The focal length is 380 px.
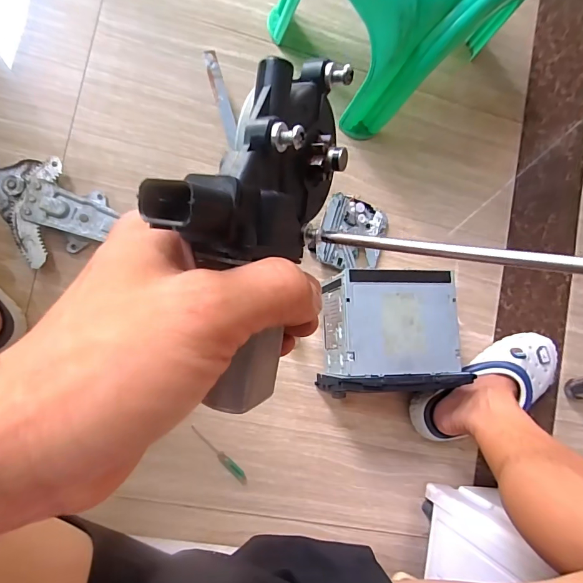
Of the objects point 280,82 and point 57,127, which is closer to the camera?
point 280,82

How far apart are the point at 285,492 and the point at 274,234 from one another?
58.9 centimetres

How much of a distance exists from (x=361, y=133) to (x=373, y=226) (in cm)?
16.9

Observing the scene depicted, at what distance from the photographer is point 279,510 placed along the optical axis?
612 millimetres

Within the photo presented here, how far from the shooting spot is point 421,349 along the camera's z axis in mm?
581

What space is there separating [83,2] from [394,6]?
49.0 centimetres

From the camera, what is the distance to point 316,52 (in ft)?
2.29

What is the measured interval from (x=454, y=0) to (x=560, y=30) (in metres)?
0.43

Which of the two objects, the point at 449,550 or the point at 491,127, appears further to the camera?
the point at 491,127

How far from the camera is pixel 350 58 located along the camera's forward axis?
28.13 inches

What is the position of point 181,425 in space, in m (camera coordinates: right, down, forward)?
(-0.175, 0.212, 0.569)

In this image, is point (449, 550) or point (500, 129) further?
point (500, 129)

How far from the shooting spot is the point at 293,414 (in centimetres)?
62.6

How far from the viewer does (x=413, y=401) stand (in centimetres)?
66.8

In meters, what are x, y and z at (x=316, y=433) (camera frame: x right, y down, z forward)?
(0.038, 0.241, 0.634)

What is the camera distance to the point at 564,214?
31.01 inches

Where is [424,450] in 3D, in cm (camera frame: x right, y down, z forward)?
(22.8, 28.1, 68.1)

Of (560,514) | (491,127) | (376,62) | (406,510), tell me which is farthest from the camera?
(491,127)

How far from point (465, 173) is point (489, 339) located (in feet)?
0.98

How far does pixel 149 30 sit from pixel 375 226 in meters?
0.50

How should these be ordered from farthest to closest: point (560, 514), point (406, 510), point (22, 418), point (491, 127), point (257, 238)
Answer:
point (491, 127) > point (406, 510) > point (560, 514) > point (257, 238) > point (22, 418)

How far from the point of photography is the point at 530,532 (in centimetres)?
39.0

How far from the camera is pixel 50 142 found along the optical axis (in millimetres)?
575
